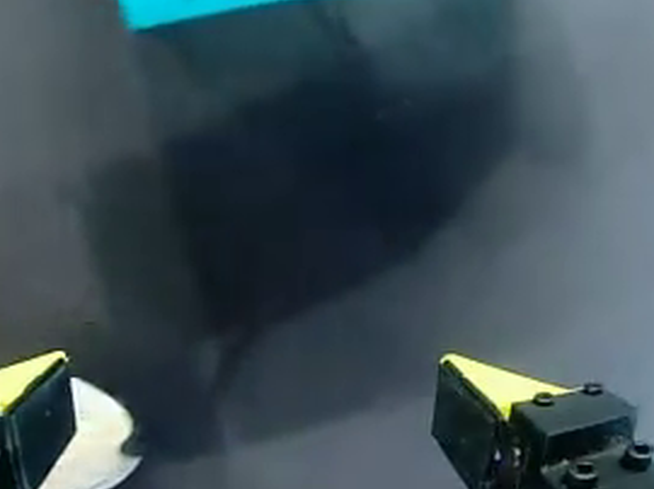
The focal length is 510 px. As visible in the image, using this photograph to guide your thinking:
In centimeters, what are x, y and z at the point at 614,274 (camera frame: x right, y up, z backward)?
(30.4, -4.0, -47.8)

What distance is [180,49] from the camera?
1.166ft

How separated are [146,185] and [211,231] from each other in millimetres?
60

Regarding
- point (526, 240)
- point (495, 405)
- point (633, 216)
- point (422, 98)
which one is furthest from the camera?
point (633, 216)

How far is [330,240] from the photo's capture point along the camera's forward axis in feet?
1.302

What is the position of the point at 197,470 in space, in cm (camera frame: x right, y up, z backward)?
(-10.1, -19.2, -38.7)

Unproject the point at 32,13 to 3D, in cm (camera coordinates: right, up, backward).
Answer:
(-22.9, 17.9, -32.2)

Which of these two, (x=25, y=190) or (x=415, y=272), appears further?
(x=415, y=272)

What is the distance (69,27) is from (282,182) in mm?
209

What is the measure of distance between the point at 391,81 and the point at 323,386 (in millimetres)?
254

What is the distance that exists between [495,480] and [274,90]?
13.44 inches

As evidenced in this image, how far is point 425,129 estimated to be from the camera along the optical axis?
0.410 metres

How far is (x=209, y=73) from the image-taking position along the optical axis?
363 millimetres

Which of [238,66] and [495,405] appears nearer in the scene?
[495,405]

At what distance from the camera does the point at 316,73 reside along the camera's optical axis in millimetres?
384

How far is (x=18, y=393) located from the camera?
0.276ft

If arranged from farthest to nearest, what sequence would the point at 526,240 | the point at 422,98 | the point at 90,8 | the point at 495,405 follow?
the point at 526,240
the point at 422,98
the point at 90,8
the point at 495,405

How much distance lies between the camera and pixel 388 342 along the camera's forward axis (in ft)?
1.367

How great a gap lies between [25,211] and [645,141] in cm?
60.9

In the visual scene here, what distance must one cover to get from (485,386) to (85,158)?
0.338 m

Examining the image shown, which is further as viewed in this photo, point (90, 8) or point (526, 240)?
point (526, 240)

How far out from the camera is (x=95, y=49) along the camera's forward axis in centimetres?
33.9

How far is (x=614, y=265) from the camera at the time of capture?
1.564 ft
